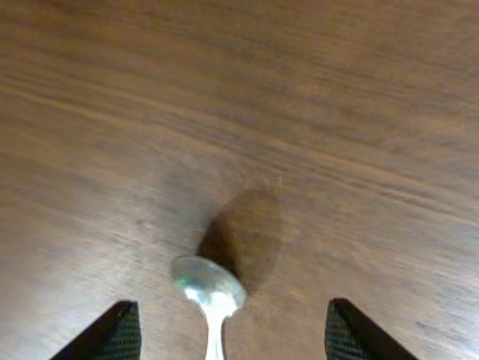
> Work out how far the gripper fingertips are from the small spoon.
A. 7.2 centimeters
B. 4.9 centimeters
B.
